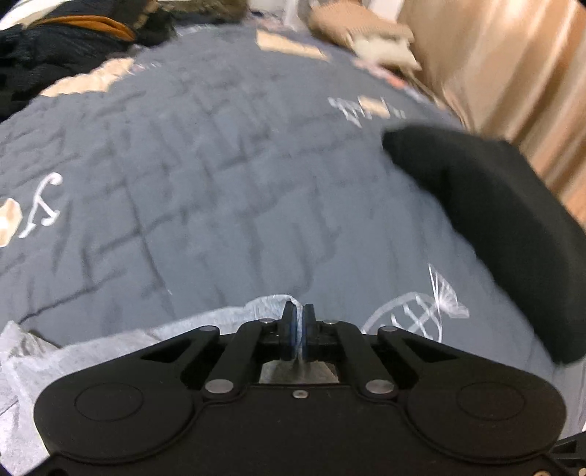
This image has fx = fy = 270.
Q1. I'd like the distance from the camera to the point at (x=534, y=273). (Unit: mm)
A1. I'd say 198 mm.

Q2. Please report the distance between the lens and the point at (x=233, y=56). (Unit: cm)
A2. 46.5 cm.

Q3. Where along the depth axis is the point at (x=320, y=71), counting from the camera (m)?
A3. Roughly 0.492 m.

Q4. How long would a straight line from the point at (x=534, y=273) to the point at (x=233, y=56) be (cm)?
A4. That's roughly 62.2 cm.

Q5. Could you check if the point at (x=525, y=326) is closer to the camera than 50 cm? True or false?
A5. true

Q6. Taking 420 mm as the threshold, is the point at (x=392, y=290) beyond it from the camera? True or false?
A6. false

